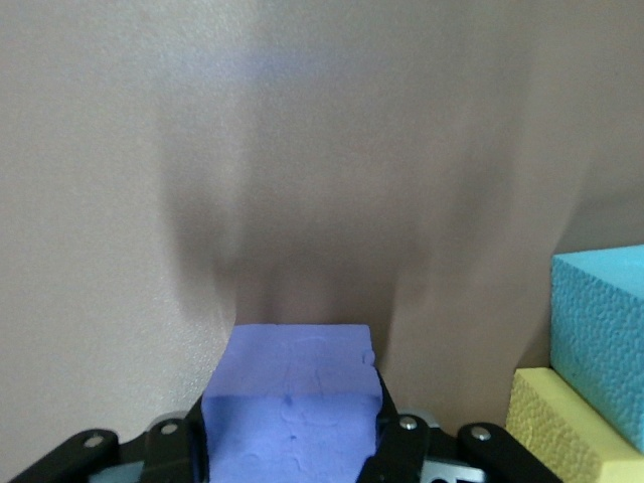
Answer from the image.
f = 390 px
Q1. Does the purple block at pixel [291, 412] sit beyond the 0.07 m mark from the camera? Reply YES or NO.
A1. YES

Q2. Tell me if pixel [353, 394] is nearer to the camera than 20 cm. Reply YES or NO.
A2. YES

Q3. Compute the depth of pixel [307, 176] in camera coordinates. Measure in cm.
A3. 15.9 cm

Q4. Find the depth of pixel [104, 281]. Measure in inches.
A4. 6.2 in

